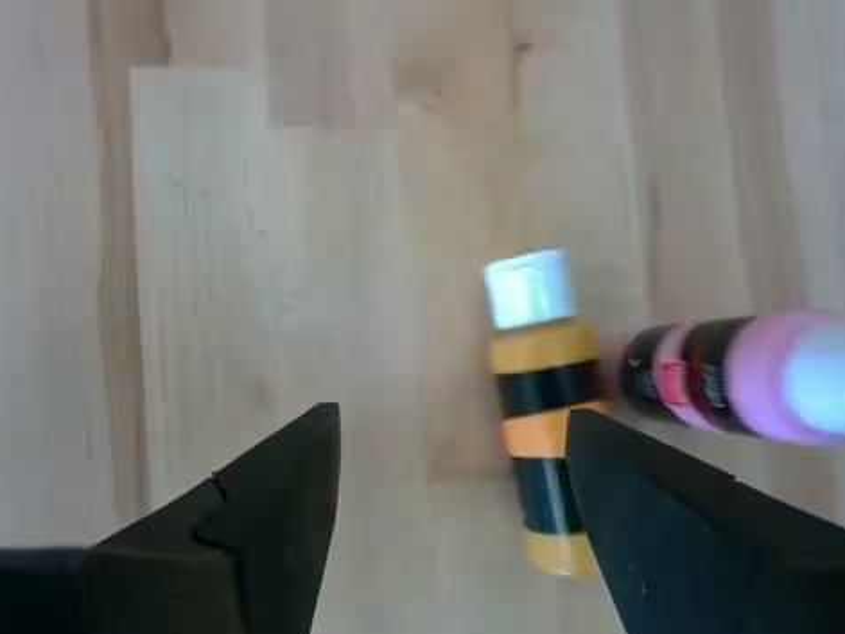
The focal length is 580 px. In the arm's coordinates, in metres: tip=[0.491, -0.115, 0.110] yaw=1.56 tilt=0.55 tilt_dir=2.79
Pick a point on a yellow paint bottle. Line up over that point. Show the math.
Yellow paint bottle: pixel (540, 437)
Spot straight below the gripper: (381, 428)
Error right in the image ≈ 0.045 m
Error up in the image ≈ -0.003 m
Image right, in the arm's axes = (cos(yaw), sin(yaw)) = (cos(1.56), sin(1.56)) = (0.011, 1.000)
Image up, in the arm's axes = (-sin(yaw), cos(yaw)) = (-1.000, 0.011)
Move = error right * image right + error up * image up = 0.045 * (0.011, 1.000) + (-0.003) * (-1.000, 0.011) = (0.003, 0.045) m
Goal = tip + move = (0.491, -0.115) + (0.003, 0.045) = (0.494, -0.070) m
Length of the move = sqrt(0.003^2 + 0.045^2) = 0.045 m
Already lined up (within 0.02 m)? 0.045 >= 0.02, so no
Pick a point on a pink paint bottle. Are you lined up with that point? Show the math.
Pink paint bottle: pixel (784, 379)
Spot straight below the gripper: (381, 428)
Error right in the image ≈ 0.081 m
Error up in the image ≈ 0.011 m
Image right, in the arm's axes = (cos(yaw), sin(yaw)) = (cos(1.56), sin(1.56)) = (0.011, 1.000)
Image up, in the arm's axes = (-sin(yaw), cos(yaw)) = (-1.000, 0.011)
Move = error right * image right + error up * image up = 0.081 * (0.011, 1.000) + 0.011 * (-1.000, 0.011) = (-0.010, 0.081) m
Goal = tip + move = (0.491, -0.115) + (-0.010, 0.081) = (0.481, -0.034) m
Length of the move = sqrt((-0.010)^2 + 0.081^2) = 0.082 m
Lined up (within 0.02 m)? 0.082 >= 0.02, so no
